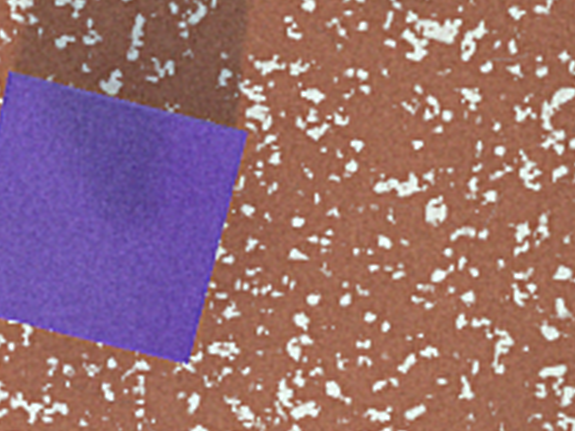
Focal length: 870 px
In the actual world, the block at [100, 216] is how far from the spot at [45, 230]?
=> about 0.4 inches
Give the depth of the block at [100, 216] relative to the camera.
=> about 6.2 inches
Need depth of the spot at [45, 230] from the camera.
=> about 6.1 inches
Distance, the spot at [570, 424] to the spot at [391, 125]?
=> about 3.3 inches
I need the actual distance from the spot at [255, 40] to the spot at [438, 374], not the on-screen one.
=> about 3.5 inches
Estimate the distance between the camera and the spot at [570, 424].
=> about 8.5 inches
